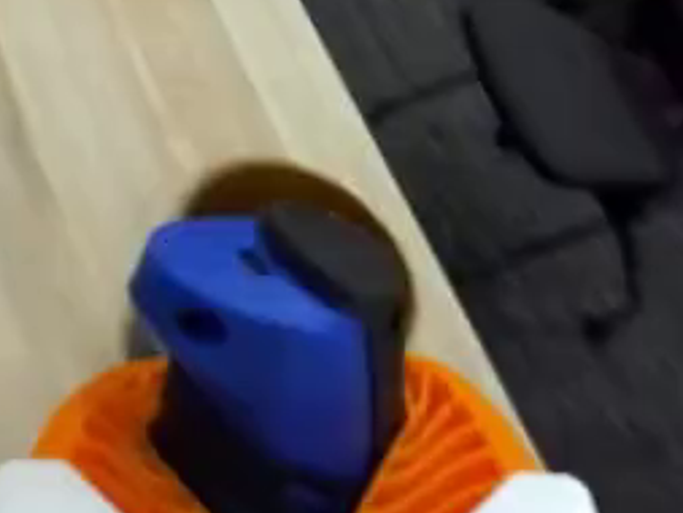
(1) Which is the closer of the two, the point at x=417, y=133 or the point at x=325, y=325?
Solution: The point at x=325, y=325.
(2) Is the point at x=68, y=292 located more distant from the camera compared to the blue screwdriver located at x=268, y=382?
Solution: Yes.
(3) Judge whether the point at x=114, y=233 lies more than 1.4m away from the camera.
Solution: No.
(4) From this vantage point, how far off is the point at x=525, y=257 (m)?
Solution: 2.328m.
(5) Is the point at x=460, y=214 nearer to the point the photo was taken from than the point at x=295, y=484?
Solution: No.
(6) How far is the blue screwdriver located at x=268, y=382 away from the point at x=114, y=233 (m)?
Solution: 0.441m.
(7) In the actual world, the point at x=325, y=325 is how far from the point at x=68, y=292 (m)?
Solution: 0.411m.
